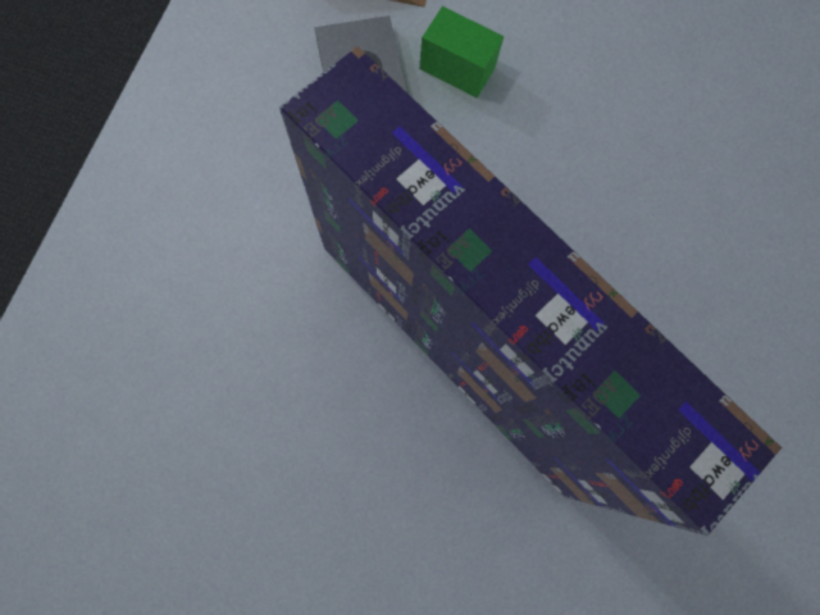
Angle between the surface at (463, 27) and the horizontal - 0 deg
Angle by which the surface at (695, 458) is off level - 0 deg
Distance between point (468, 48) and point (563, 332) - 29 centimeters
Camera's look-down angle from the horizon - 76 deg
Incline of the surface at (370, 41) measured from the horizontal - 0 deg
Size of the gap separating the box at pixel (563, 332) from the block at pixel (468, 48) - 13 centimeters
